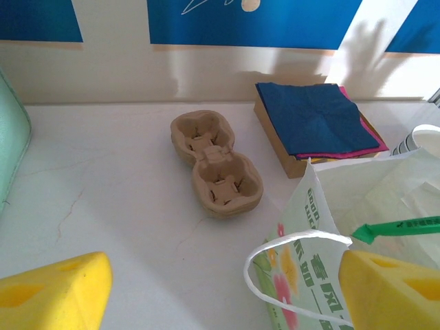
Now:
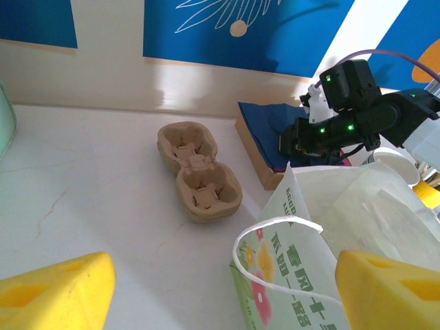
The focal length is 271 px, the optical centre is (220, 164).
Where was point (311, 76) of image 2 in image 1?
[337, 48]
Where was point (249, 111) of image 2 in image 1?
[267, 93]
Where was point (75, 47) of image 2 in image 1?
[81, 40]
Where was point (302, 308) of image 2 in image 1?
[330, 327]
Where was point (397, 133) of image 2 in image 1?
moved
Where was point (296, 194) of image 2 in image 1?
[319, 197]
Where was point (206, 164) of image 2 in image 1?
[223, 156]
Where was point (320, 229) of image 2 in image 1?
[349, 242]
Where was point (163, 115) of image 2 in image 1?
[178, 104]
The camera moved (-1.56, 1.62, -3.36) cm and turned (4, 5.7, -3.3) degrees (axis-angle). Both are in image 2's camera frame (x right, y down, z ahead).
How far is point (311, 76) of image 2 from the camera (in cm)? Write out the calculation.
Match in image 1: (337, 48)
Lens distortion: small
Corrected for the turn = (337, 48) rotated by (-4, -5.7, 3.3) degrees = (309, 79)
Parallax in y = 79 - 76 = 3 px, too small to triangulate
Depth ≈ 68.5 cm
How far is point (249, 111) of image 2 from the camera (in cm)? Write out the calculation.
Match in image 1: (267, 93)
Lens distortion: small
Corrected for the turn = (267, 93) rotated by (-4, -5.7, 3.3) degrees = (242, 116)
Parallax in x = 242 - 249 = -7 px, too small to triangulate
Depth ≈ 62.1 cm
